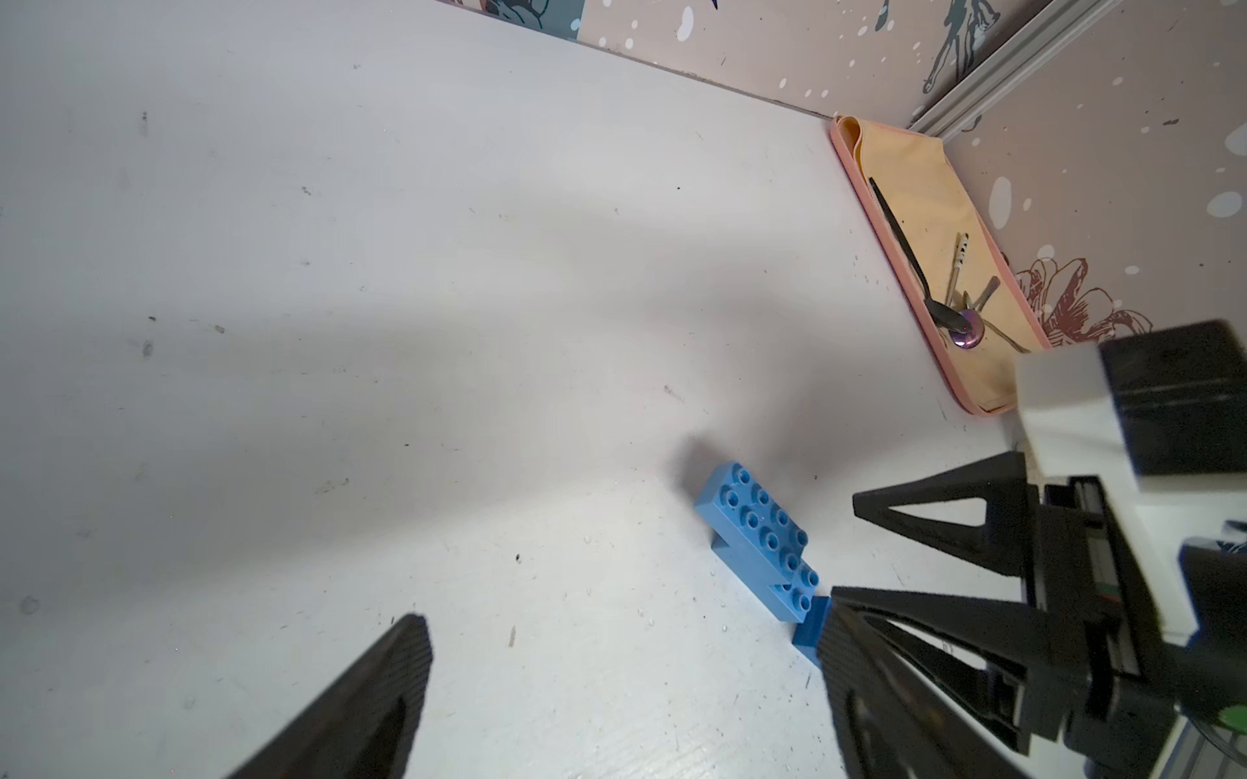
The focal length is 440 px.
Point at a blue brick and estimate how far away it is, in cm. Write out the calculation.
Position in the image: (738, 507)
Edges: (730, 547), (777, 504)
Span in the image = sqrt((777 - 730)**2 + (547 - 504)**2) = 64 px
Real span ~ 3.6 cm
Depth = focal length * real span / span in the image = 440 * 3.6 / 64 = 24.8 cm
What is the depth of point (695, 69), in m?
0.498
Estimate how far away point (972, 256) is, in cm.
58.7
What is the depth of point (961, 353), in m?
0.489
